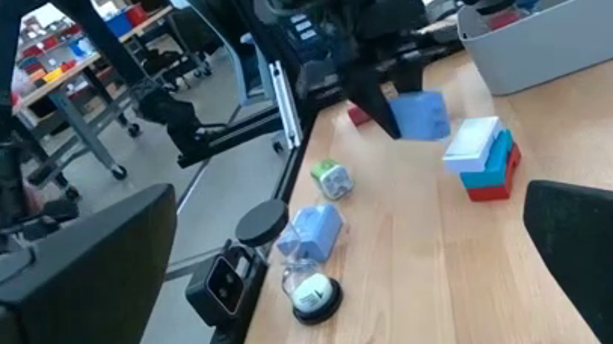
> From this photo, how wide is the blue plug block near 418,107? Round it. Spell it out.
Five centimetres.
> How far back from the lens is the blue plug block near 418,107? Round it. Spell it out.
Forty-nine centimetres.
